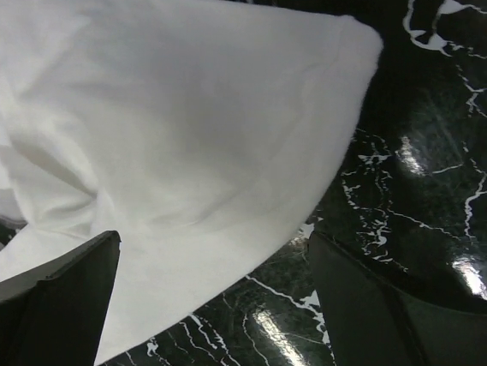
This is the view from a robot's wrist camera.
The lateral correction needed for the white cloth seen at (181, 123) is to the left.
The remaining forward travel before the fingers are even with the white cloth is six centimetres.
